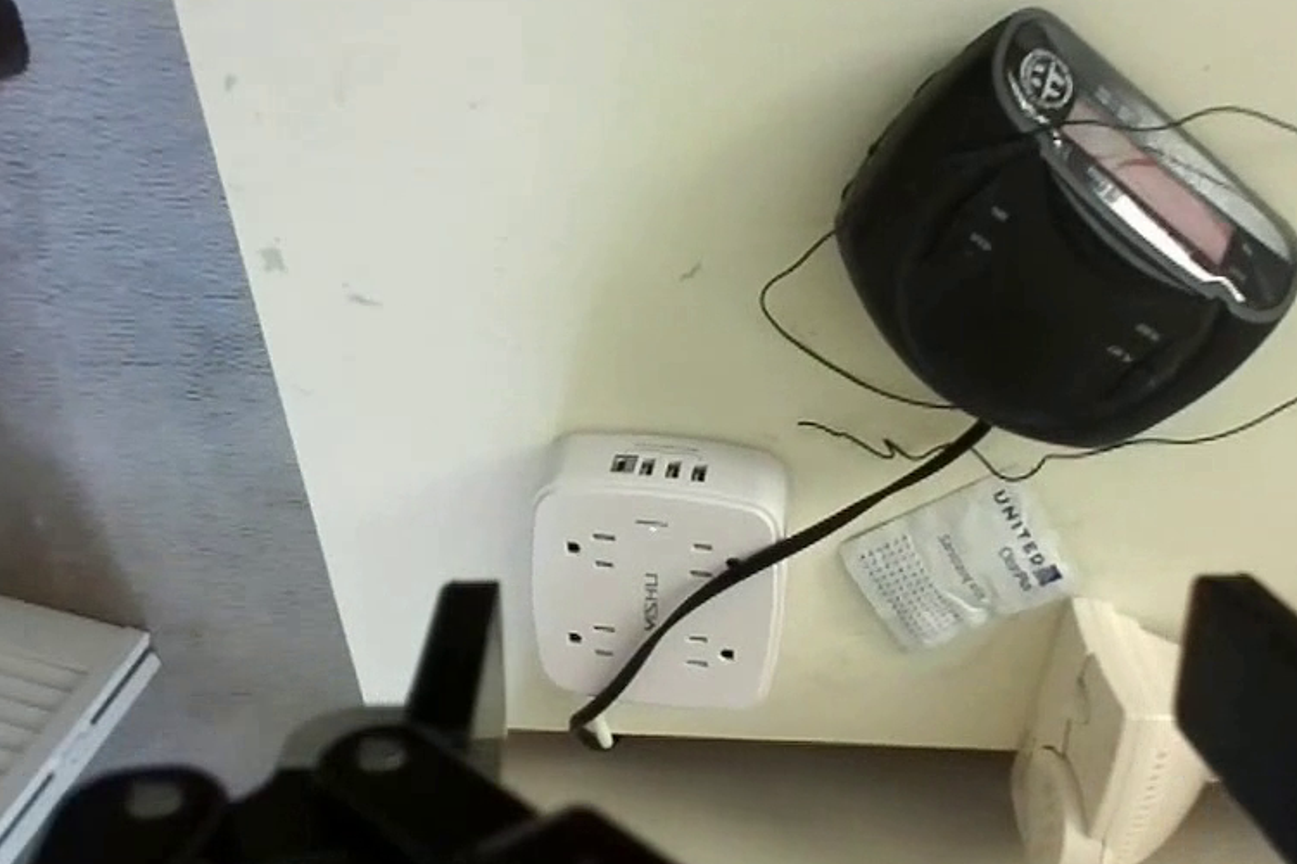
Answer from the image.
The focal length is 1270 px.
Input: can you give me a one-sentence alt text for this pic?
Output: an open black gripper over a pale surface with a few electronics, cords and a small packet.
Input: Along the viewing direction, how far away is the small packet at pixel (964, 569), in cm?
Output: 51.1 cm
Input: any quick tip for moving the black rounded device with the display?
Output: mind the cord and thin wires
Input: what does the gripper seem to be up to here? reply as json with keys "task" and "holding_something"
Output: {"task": "possibly reaching toward items on a pale surface", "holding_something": false}
